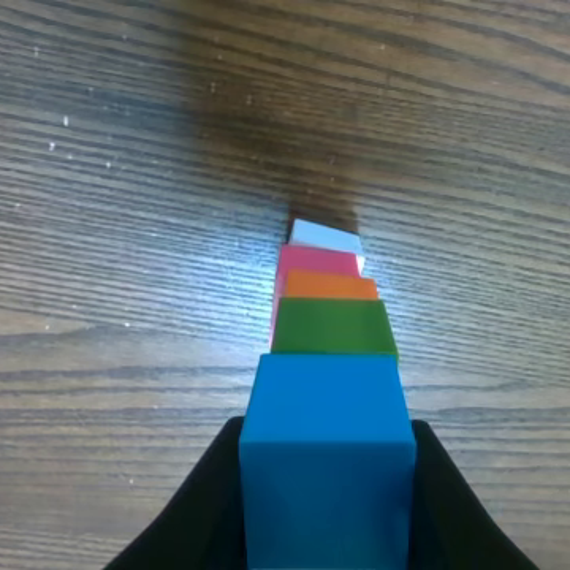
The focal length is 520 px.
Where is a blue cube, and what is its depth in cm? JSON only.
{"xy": [328, 448], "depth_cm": 7.6}
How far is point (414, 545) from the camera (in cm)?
7.5
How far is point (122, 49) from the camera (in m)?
0.175
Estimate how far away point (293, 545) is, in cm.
6.4
